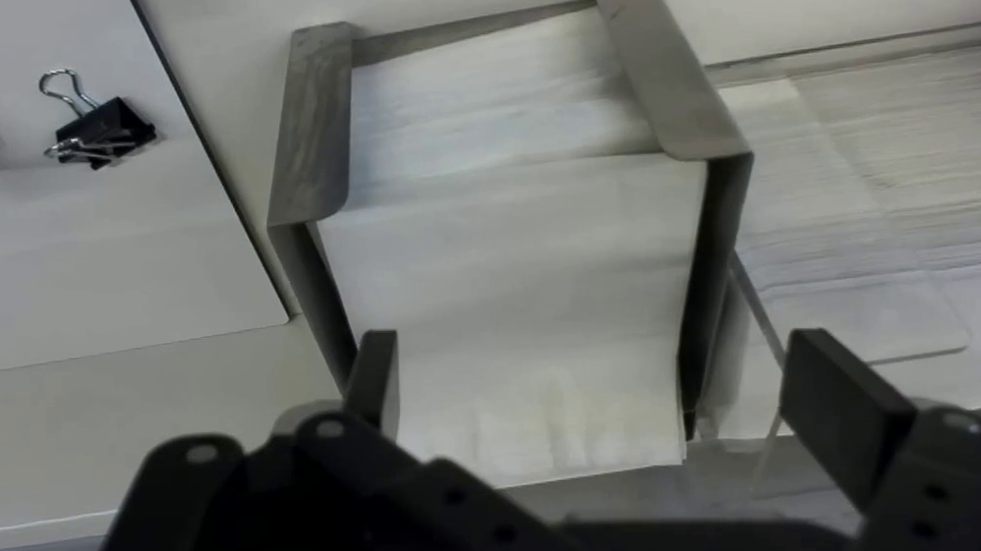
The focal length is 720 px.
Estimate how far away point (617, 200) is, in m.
0.23
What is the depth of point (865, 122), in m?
0.28
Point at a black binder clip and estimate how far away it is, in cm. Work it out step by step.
Pixel: (107, 133)
Edge pixels: (65, 162), (101, 103)
Apparent size = sqrt((101 - 65)^2 + (162 - 103)^2) = 69 px
Real size ≈ 2.8 cm
Depth = focal length * real size / apparent size = 720 * 2.8 / 69 = 29.2 cm
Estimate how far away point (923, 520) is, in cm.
8.7
